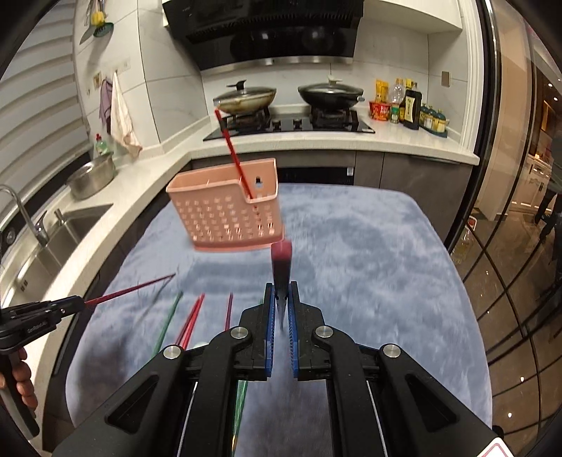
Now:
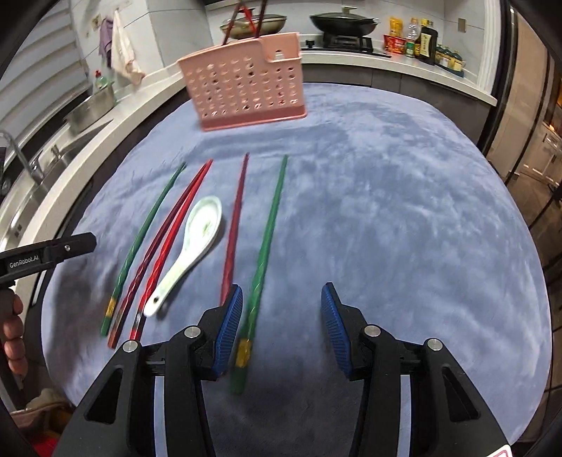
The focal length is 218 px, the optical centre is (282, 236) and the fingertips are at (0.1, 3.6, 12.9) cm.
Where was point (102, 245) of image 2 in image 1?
[122, 353]
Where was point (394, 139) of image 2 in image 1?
[356, 274]
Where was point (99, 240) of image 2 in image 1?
[118, 348]
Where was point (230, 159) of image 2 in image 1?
[218, 296]
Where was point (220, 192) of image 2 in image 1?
[211, 330]
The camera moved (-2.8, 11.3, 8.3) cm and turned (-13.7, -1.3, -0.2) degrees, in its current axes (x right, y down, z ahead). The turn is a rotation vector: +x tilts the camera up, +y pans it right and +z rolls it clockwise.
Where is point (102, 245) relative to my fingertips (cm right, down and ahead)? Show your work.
Match in image 1: (122, 353)
Lens distortion: too large to triangulate
Estimated depth ~ 20.3 cm
Right of the camera ~ -22.4 cm
Down from the camera ~ 1.1 cm
Offset = (right, down, depth) - fingertips = (-22.4, 1.1, 20.3) - (0.1, 3.6, 12.9) = (-22.5, -2.5, 7.4) cm
Between the fingers? no
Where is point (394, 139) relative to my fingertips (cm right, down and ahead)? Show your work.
Match in image 1: (356, 274)
Lens distortion: too large to triangulate
Estimated depth ~ 24.9 cm
Right of the camera ~ 15.4 cm
Down from the camera ~ -13.2 cm
Offset = (right, down, depth) - fingertips = (15.4, -13.2, 24.9) - (0.1, 3.6, 12.9) = (15.3, -16.8, 12.0) cm
Between the fingers? no
